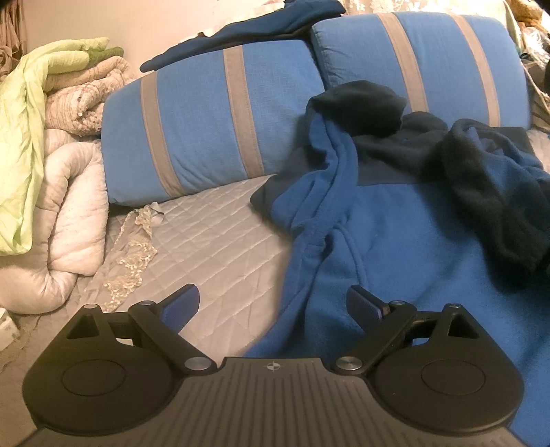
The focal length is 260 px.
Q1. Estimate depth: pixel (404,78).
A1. 41.2 centimetres

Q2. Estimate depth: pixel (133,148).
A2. 50.7 centimetres

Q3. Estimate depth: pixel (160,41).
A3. 68.9 centimetres

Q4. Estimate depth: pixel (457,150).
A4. 25.8 centimetres

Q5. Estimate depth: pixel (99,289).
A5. 36.9 centimetres

